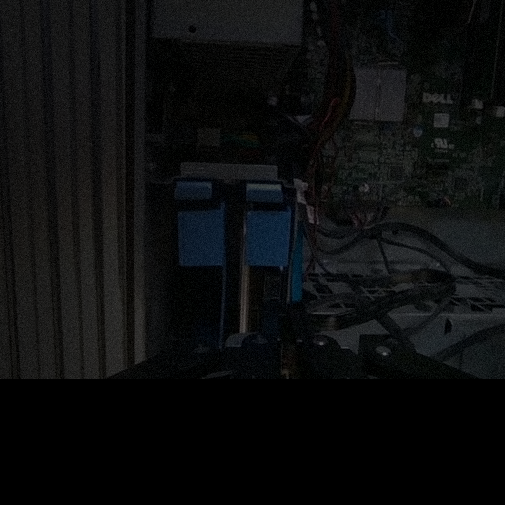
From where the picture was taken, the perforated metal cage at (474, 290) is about 28 centimeters away.
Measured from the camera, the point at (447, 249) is 33 centimeters away.
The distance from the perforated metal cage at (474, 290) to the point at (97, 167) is 32 centimeters.
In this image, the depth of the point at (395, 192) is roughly 31 centimeters.
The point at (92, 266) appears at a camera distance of 31 centimeters.
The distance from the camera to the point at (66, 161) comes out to 31 centimeters.
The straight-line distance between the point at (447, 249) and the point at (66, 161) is 34 centimeters.
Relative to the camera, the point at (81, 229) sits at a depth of 31 centimeters.
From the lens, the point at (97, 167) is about 31 centimeters away.
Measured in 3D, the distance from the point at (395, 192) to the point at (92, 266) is 27 centimeters.
